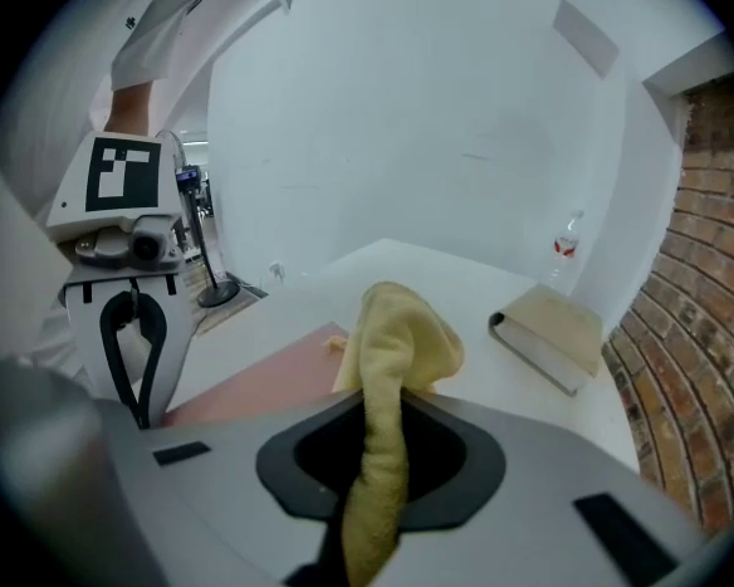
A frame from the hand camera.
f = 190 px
Input: Would you say the closed tan book near x=549, y=333 is behind pixel x=269, y=143, depth-wise, from the camera's view? (Y/N)
Output: N.
Input: Would you say pixel x=304, y=297 is behind pixel x=527, y=174, depth-wise, from the camera's view? (Y/N)
Output: N.
Input: Would you say pixel x=439, y=282 is behind pixel x=303, y=376, depth-wise, from the camera's view? (Y/N)
Output: Y.
Input: Would you say pixel x=527, y=202 is behind pixel x=544, y=381, depth-wise, from the camera's view? (Y/N)
Output: Y.
Input: Estimate, in the real 3D scene, the distance from the closed tan book near x=549, y=333 to pixel x=439, y=282.
Output: The distance from the closed tan book near x=549, y=333 to pixel x=439, y=282 is 9.2 inches.
Input: What's the 3D distance pixel x=544, y=381 to pixel x=527, y=174?
Output: A straight line from pixel x=544, y=381 to pixel x=527, y=174 would be 21.9 inches long.
